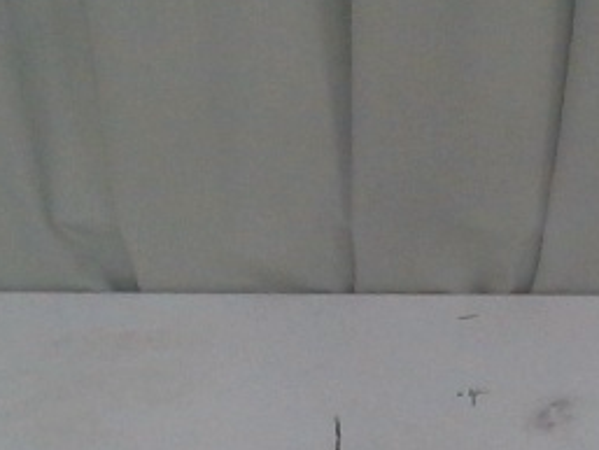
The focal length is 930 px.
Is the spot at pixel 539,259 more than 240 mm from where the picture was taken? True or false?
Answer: true
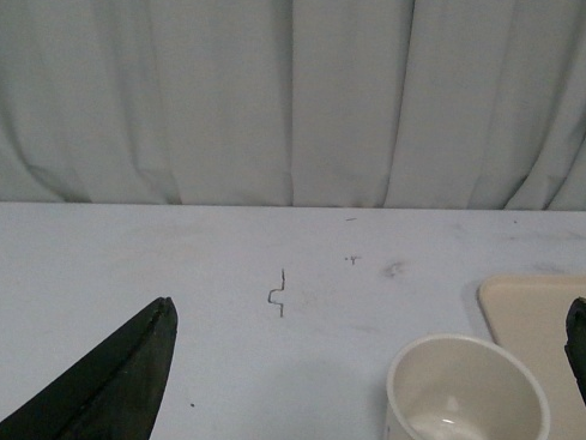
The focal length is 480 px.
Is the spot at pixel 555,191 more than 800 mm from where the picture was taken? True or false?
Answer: false
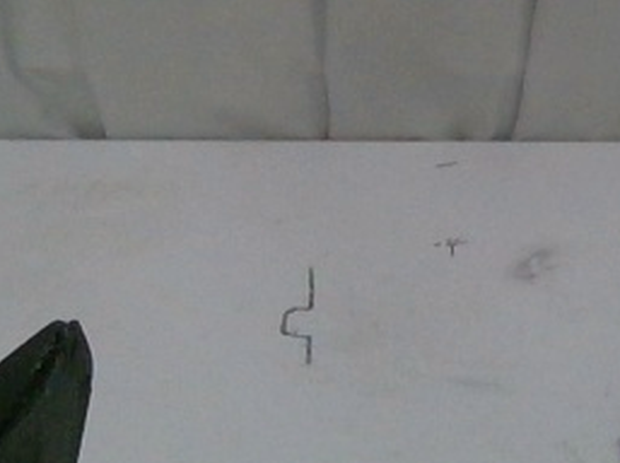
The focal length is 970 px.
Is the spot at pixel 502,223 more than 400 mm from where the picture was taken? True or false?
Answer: true
